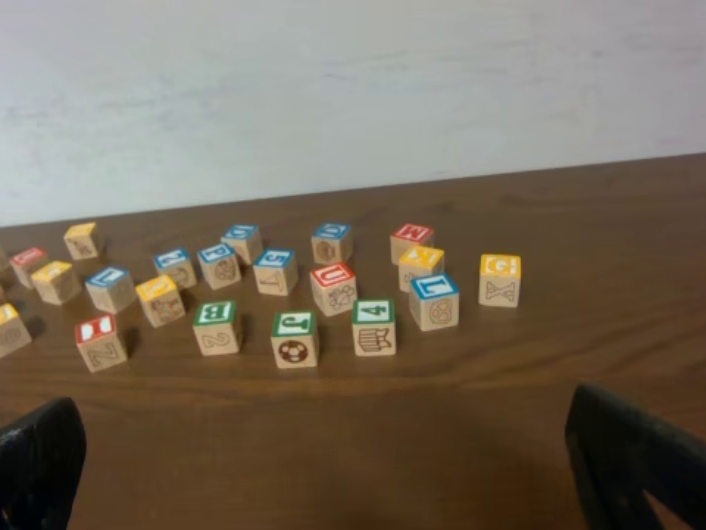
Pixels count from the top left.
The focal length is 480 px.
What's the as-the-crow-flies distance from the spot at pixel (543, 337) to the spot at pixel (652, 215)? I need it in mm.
233 mm
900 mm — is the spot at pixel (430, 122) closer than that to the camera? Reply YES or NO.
YES
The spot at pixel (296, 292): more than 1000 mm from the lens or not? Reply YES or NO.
NO
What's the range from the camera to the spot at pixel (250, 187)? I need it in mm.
616 mm
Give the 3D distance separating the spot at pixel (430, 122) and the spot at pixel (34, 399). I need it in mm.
494 mm
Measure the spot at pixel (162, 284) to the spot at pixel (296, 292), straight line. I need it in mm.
118 mm
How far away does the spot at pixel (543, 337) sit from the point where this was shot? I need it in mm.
357 mm
